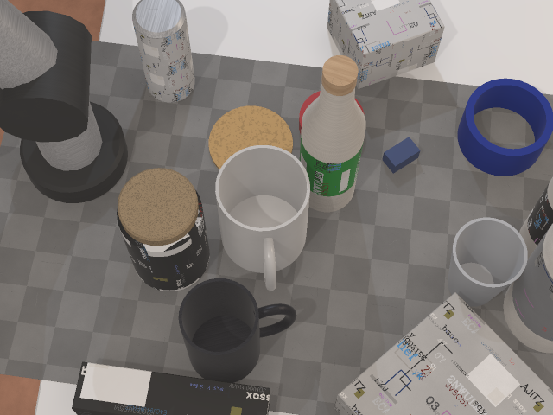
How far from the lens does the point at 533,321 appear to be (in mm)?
897

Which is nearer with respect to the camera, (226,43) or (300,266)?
(300,266)

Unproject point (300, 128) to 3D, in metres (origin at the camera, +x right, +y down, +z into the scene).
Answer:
(0.026, -0.085, 1.037)

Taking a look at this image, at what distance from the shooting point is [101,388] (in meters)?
0.892

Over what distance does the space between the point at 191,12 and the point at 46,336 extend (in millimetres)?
408

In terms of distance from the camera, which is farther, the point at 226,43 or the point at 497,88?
the point at 226,43

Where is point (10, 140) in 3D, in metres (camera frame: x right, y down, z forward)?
(-0.288, -0.073, 1.041)

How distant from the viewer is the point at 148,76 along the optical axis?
102.2 centimetres

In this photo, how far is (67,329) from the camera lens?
95.6 cm

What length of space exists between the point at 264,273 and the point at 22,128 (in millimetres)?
270

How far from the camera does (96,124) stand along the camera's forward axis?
972mm

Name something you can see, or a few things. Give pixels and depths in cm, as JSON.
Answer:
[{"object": "can", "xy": [164, 48], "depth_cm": 95.9}, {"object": "mug", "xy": [226, 327], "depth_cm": 95.3}]

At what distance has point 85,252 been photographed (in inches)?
38.94

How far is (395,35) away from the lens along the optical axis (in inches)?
39.88

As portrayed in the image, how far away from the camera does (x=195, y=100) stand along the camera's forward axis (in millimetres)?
1062

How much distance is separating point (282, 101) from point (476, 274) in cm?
28.4

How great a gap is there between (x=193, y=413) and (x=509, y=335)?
1.059ft

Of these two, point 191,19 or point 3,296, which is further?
point 191,19
